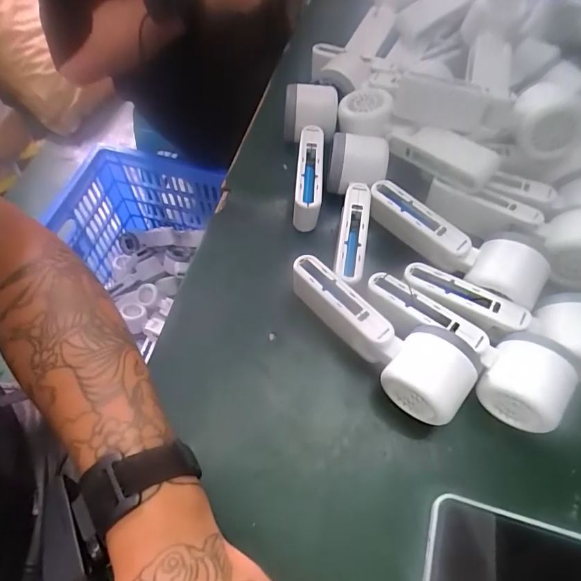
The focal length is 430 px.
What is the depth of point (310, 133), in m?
0.407
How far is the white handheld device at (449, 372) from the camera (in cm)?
34.0
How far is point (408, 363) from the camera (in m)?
0.319
